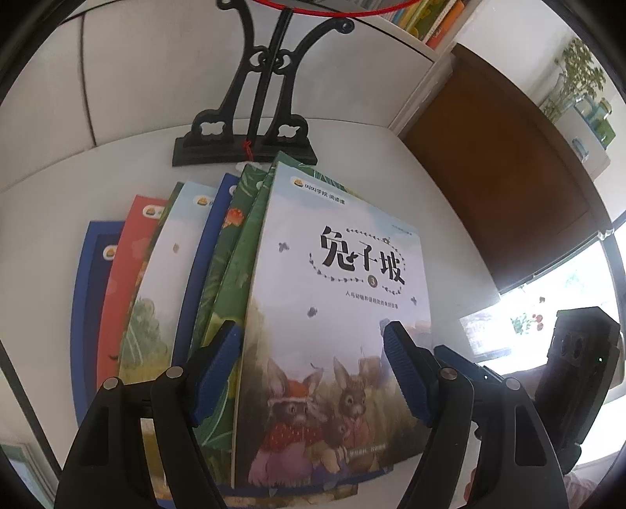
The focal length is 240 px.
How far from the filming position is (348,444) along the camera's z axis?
105 mm

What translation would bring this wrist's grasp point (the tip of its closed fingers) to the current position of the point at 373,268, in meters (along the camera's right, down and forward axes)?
(0.046, -0.030, 0.040)

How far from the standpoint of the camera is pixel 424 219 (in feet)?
0.935

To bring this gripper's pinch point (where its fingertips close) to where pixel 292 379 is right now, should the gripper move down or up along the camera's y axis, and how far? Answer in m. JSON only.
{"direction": "down", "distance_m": 0.024}

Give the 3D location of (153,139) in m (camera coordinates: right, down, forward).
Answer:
(-0.173, -0.134, 0.197)

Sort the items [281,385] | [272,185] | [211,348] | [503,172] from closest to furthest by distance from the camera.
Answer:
[211,348], [281,385], [272,185], [503,172]

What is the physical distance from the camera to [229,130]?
193 millimetres

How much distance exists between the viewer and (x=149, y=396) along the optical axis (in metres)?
0.059

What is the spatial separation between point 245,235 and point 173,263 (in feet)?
0.162

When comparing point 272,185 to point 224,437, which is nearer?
point 224,437

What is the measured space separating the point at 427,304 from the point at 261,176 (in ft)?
0.573

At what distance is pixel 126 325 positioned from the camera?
105 mm

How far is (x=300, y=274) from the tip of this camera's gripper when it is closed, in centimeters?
2.9

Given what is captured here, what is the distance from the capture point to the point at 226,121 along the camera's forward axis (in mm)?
182

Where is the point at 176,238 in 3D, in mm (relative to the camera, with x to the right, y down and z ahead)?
(-88, -15, 139)

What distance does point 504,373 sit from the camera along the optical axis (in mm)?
224

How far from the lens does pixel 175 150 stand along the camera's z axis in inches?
7.37

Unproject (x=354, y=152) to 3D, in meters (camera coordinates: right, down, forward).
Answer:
(0.059, -0.146, 0.296)

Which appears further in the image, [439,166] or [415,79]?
[439,166]

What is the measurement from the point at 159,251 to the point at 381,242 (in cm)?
16.5

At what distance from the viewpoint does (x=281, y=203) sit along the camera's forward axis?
0.158m

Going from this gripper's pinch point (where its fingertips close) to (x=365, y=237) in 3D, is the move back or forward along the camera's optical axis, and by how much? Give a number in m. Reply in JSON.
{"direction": "forward", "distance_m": 0.052}

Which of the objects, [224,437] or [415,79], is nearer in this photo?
[224,437]

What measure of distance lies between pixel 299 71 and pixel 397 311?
282 mm

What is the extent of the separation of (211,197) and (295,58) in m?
0.134

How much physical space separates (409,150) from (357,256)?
32.0cm

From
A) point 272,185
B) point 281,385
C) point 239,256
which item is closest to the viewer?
point 281,385
